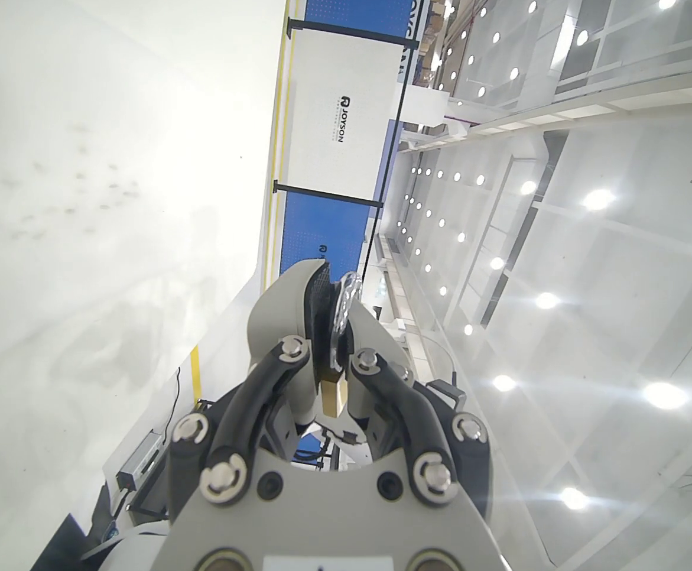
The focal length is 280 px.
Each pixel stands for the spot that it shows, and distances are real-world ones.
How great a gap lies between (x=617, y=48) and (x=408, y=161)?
7.434m

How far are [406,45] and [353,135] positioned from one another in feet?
2.916

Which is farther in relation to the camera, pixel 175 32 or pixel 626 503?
pixel 626 503

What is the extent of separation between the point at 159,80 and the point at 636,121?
9969mm

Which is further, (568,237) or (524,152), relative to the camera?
(524,152)

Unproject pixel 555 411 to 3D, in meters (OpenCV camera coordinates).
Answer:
(5.838, 3.489, 7.667)

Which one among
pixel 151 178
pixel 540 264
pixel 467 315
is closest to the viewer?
pixel 151 178

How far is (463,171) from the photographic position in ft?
38.619

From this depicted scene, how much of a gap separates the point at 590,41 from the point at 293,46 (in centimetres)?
880.9

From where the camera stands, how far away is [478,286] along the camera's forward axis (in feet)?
33.806

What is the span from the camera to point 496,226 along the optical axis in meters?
10.274

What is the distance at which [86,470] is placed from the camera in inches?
9.52

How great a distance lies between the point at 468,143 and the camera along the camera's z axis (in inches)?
466.82

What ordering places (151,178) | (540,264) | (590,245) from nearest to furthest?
(151,178) < (590,245) < (540,264)

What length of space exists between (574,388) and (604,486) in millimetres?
2372

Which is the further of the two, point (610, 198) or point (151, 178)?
point (610, 198)

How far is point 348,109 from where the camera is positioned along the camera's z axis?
276.1cm

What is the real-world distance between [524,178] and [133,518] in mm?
11954

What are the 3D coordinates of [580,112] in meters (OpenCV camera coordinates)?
(5.753, -4.261, 6.724)

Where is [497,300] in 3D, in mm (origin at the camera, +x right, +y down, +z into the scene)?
(5244, 524, 9849)

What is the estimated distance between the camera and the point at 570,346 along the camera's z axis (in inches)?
304.61

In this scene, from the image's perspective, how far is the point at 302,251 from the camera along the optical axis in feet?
11.082

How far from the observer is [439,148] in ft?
41.530
